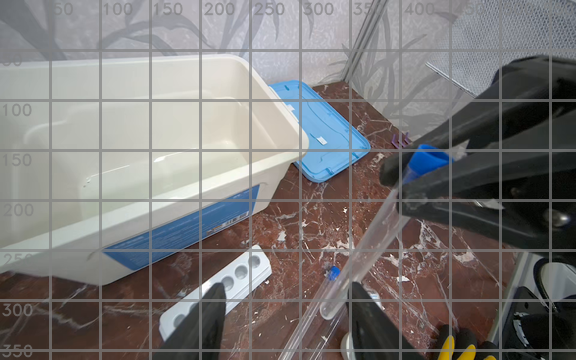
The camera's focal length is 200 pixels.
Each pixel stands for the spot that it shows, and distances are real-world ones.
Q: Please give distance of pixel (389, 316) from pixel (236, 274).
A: About 26.9 cm.
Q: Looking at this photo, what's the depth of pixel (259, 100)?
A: About 33.8 cm.
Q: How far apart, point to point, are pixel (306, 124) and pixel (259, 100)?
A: About 25.8 cm.
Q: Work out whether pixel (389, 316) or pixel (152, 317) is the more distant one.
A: Pixel (389, 316).
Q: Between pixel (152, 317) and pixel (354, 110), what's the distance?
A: About 70.8 cm.
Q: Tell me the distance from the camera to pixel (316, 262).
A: About 36.4 cm.
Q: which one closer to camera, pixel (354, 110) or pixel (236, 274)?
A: Pixel (236, 274).
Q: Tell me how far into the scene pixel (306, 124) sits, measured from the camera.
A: About 57.4 cm.
